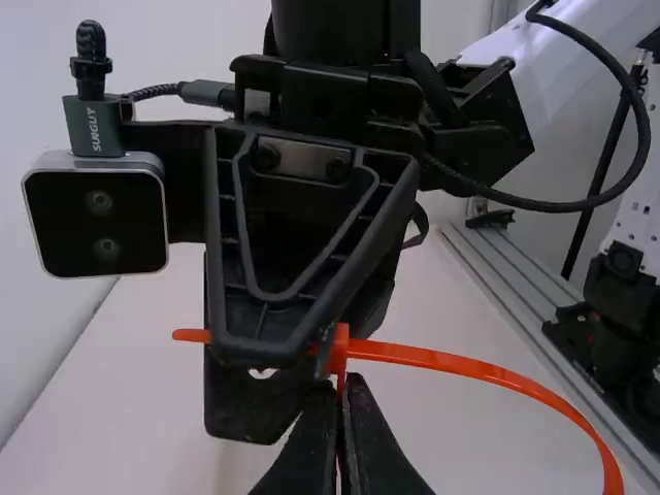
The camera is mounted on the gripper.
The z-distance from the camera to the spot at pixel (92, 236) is 14 cm.
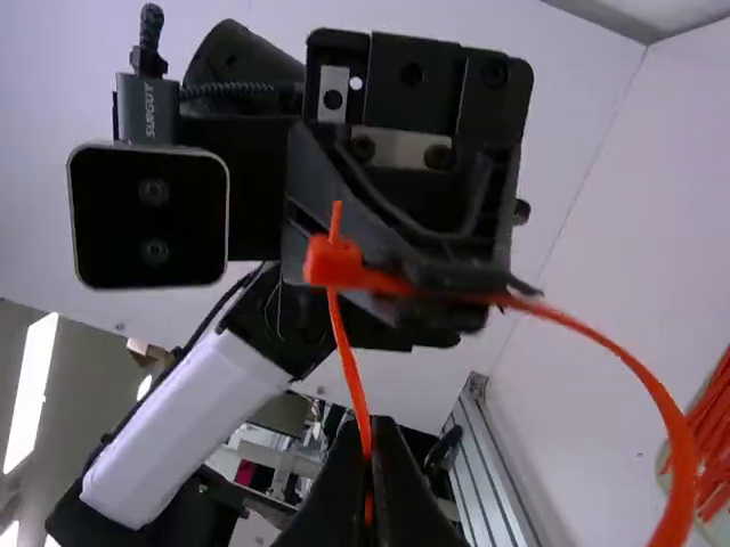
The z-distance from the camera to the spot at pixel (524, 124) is 13 cm.
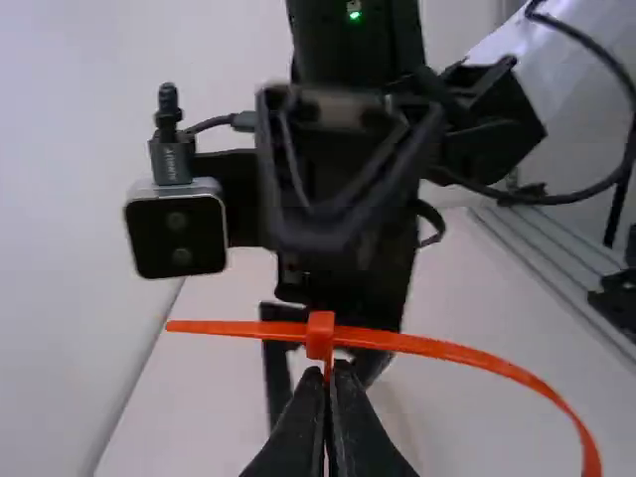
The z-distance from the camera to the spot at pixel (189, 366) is 62 cm.
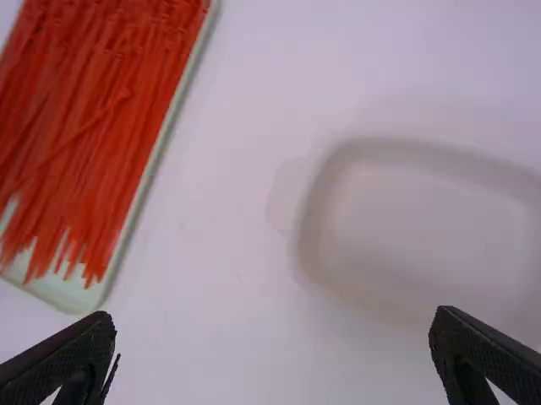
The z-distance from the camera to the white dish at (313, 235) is 29 cm.
